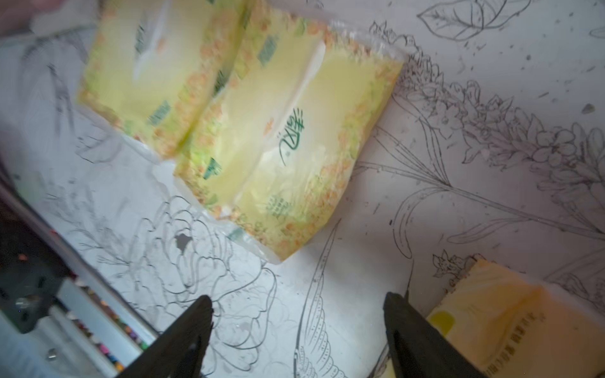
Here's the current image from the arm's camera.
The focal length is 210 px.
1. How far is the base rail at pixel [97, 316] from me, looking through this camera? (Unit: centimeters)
19.3 centimetres
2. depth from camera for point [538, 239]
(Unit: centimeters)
13.3 centimetres
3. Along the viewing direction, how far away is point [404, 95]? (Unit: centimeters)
14.9 centimetres
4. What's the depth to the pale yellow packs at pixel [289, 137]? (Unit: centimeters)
12.7 centimetres
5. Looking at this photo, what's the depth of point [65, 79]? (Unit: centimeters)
20.7 centimetres
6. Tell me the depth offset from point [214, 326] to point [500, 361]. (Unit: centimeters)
-6.8 centimetres
